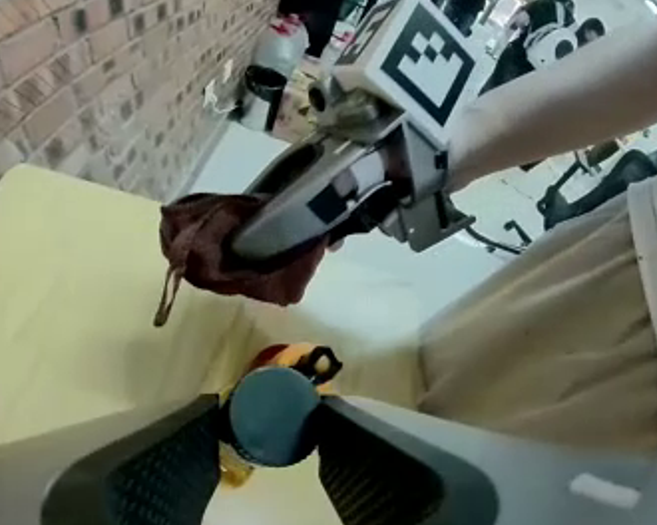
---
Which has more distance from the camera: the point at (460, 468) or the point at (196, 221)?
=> point at (196, 221)
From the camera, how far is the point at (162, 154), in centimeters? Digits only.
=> 82.9
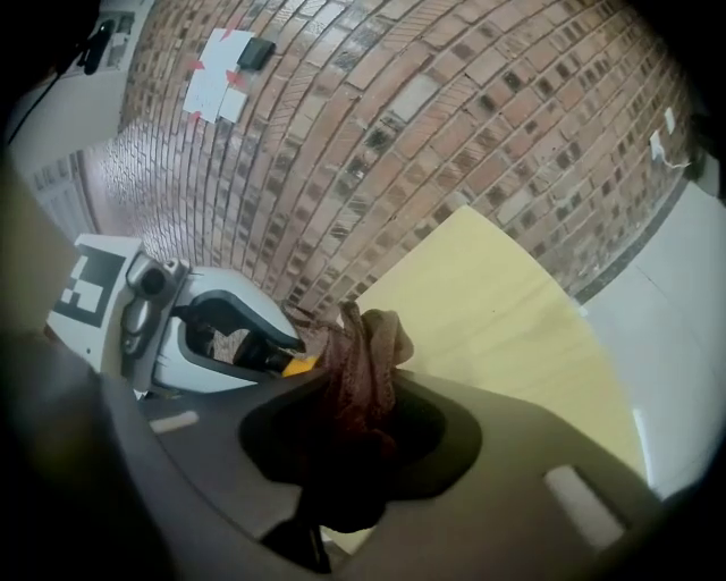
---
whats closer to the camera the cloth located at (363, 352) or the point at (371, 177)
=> cloth located at (363, 352)
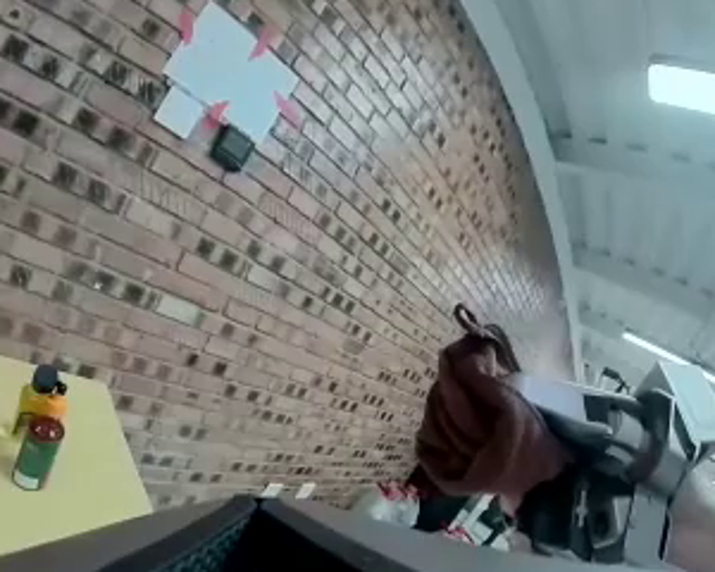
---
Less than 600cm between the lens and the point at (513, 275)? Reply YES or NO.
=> YES.
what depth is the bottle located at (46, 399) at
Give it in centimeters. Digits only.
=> 34.5
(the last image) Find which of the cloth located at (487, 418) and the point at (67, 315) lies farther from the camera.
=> point at (67, 315)
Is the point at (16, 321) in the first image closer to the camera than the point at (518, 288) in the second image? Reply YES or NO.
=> NO.
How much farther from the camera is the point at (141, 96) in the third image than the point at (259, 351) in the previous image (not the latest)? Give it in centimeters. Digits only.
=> 52.5
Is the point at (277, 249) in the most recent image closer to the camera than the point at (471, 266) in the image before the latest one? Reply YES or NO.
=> NO.
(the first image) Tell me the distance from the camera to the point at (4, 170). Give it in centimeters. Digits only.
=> 26.2
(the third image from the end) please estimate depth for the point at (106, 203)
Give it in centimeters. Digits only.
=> 31.1
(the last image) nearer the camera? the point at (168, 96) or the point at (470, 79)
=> point at (168, 96)
